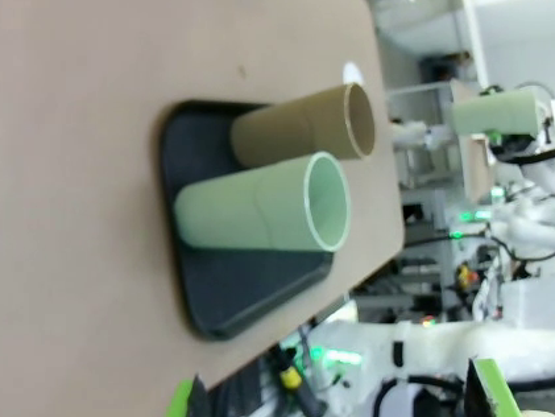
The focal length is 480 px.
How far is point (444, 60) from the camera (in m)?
4.12
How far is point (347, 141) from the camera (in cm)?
49.3
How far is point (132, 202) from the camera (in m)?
0.43
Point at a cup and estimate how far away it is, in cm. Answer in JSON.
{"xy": [331, 119], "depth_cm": 49.4}
